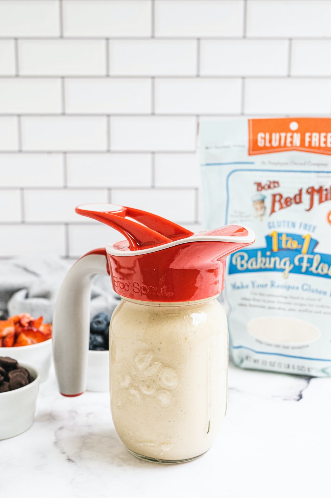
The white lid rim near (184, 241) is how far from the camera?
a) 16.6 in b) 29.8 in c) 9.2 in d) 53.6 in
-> a
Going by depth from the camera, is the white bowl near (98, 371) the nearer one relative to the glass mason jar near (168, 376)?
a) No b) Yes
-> a
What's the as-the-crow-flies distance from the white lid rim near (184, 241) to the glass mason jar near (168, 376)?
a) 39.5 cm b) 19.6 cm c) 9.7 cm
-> c
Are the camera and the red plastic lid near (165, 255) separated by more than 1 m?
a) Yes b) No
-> b
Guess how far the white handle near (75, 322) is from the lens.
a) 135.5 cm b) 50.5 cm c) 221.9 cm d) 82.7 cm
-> b
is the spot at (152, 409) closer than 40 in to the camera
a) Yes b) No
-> a
